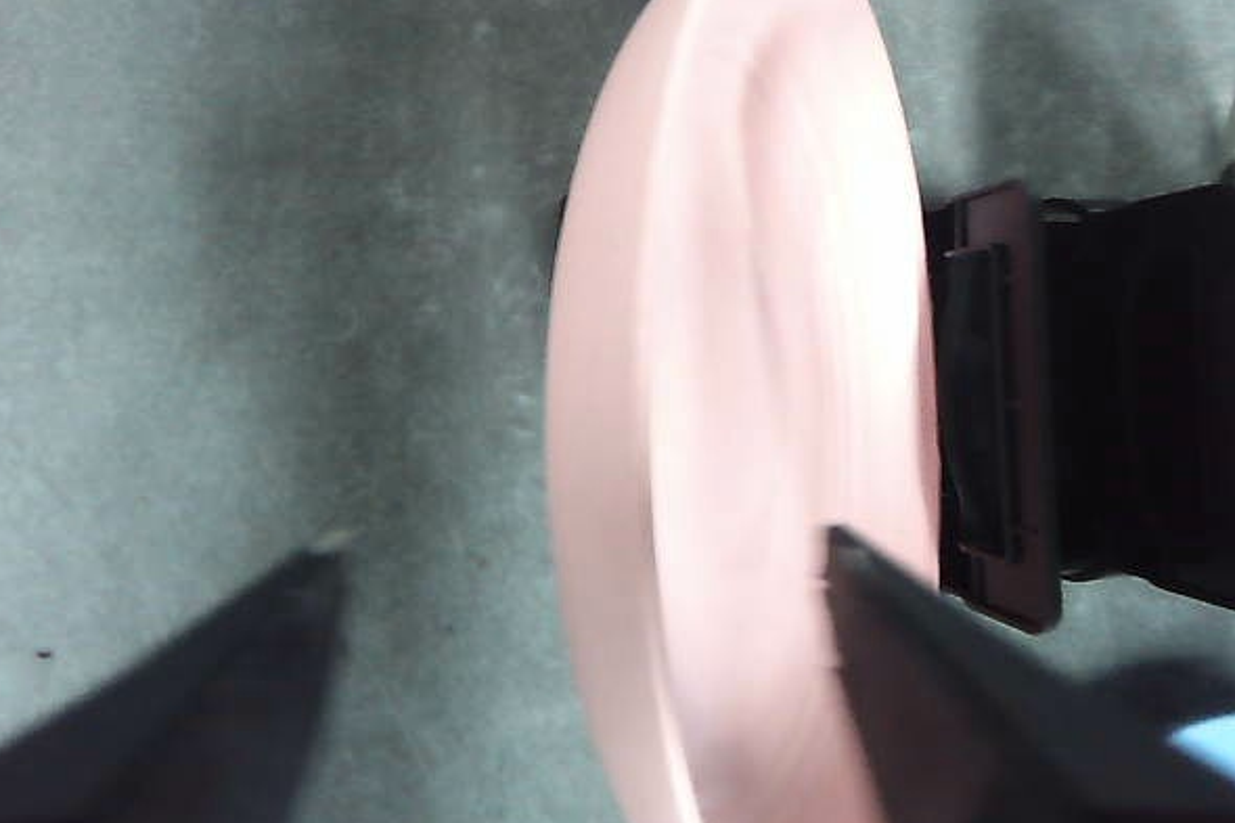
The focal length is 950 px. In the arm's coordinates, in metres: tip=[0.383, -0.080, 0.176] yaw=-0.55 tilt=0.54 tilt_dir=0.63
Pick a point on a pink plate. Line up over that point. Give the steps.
Pink plate: pixel (739, 375)
Spot straight below the gripper: (592, 558)
Offset right in the image ≈ 0.056 m
Offset up in the image ≈ 0.032 m
Image right, in the arm's axes = (cos(yaw), sin(yaw)) = (cos(-0.55), sin(-0.55)) = (0.853, -0.523)
Image up, in the arm's axes = (-sin(yaw), cos(yaw)) = (0.523, 0.853)
Move = offset right * image right + offset up * image up = 0.056 * (0.853, -0.523) + 0.032 * (0.523, 0.853) = (0.065, -0.002) m
Target = tip + move = (0.383, -0.080) + (0.065, -0.002) = (0.448, -0.082) m
Distance to move = sqrt(0.065^2 + (-0.002)^2) = 0.065 m
Lined up to begin with (within 0.02 m)? 0.065 >= 0.02, so no
